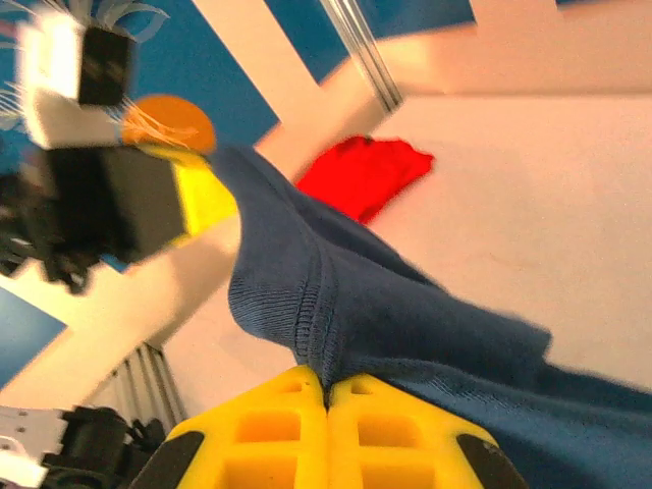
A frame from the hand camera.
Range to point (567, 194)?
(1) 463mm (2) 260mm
1
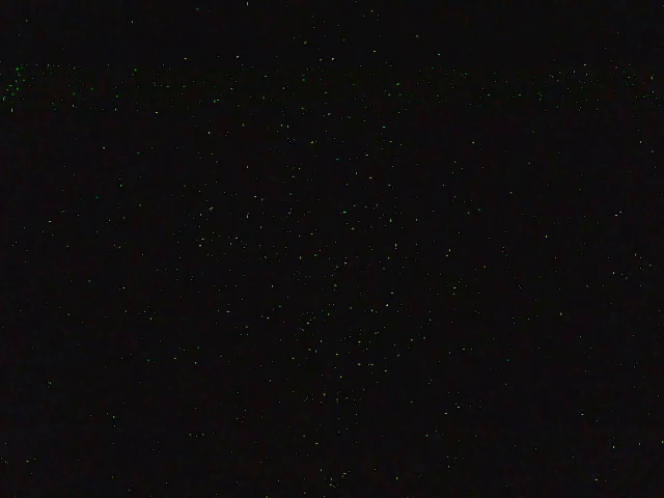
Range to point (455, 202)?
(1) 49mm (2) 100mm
1
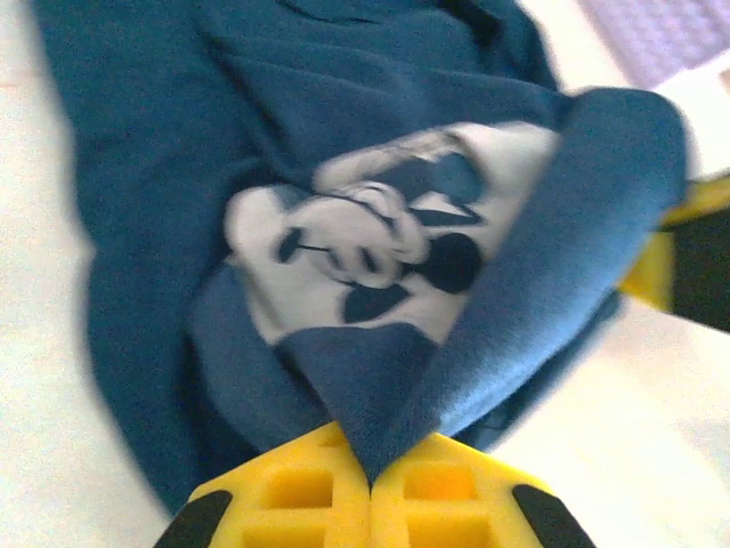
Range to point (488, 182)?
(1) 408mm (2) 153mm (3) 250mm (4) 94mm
2
